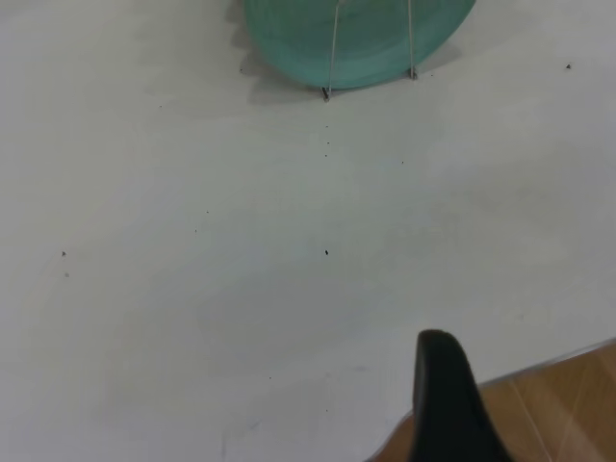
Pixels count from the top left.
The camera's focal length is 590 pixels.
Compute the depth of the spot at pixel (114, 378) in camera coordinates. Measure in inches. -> The camera is 17.3 in from the spot at pixel (114, 378).
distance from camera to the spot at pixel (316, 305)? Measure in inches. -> That's 17.9 in.
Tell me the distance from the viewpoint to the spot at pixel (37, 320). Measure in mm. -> It's 463 mm away.
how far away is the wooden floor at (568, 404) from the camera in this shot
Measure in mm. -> Somewhere near 421 mm.
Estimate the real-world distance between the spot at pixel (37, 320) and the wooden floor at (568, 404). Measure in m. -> Approximately 0.401 m.
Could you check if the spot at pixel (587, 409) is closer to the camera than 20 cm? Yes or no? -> no
